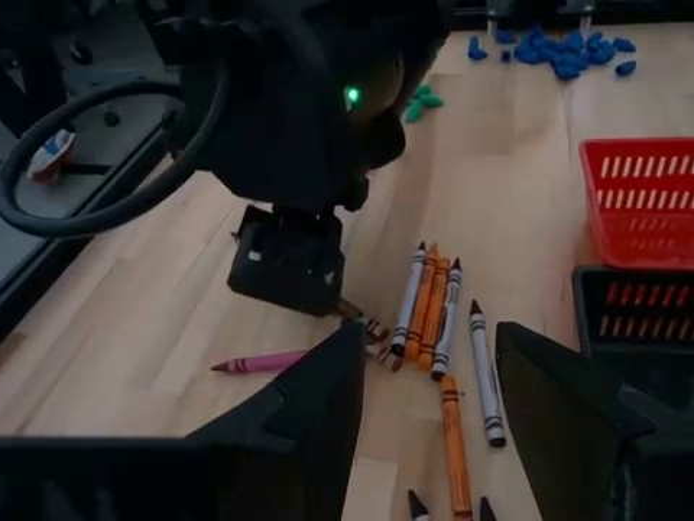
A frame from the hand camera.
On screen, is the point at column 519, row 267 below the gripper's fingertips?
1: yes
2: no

2

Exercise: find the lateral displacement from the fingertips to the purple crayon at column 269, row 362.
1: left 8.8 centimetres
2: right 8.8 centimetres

1

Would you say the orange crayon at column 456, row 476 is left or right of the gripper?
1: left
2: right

2

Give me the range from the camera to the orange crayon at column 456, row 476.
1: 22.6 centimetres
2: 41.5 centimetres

1

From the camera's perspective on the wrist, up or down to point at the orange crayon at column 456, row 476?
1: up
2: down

2

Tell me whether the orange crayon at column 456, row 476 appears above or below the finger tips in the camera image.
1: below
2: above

1

